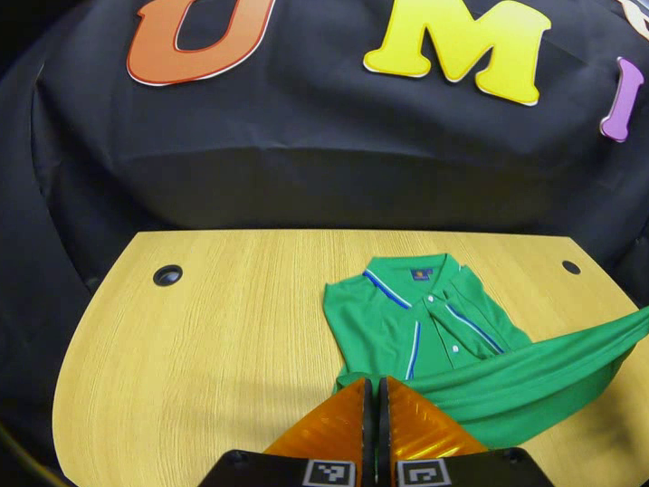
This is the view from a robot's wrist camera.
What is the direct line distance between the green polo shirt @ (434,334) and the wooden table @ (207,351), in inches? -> 11.6
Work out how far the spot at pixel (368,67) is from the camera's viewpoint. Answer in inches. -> 14.8
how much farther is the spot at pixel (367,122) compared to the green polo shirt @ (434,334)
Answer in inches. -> 3.5
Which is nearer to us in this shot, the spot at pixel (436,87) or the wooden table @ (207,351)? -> wooden table @ (207,351)
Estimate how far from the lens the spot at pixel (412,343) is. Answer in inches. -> 13.0
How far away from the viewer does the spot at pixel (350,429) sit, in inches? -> 3.5
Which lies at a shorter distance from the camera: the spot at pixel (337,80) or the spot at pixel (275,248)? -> spot at pixel (337,80)
